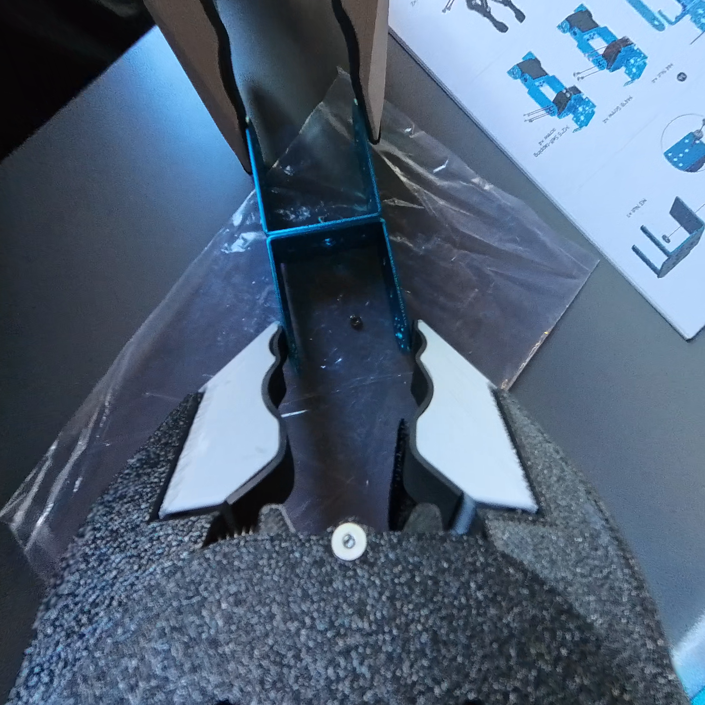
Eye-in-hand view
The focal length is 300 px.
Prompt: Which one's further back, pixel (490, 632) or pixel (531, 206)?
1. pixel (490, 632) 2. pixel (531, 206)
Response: 2

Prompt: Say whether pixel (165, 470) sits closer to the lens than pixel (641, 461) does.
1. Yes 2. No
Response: 1

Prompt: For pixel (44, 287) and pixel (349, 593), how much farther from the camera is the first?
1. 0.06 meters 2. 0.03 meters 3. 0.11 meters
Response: 3

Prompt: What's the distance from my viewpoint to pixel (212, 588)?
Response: 0.05 meters

